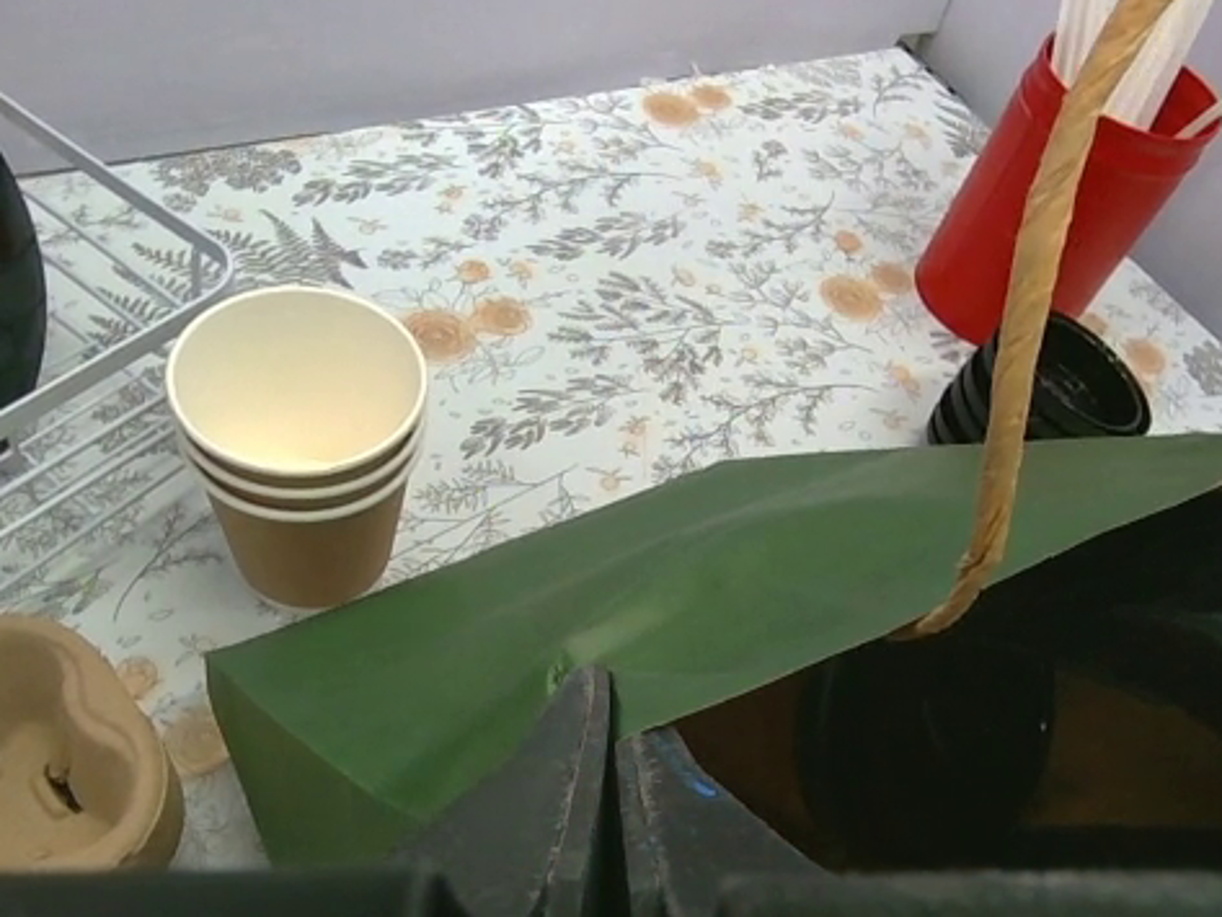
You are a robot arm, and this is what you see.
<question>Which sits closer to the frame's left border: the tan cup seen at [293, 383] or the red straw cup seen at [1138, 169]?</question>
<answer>the tan cup</answer>
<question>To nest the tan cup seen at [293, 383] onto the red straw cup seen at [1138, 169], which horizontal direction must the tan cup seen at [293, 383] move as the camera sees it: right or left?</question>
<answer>right</answer>
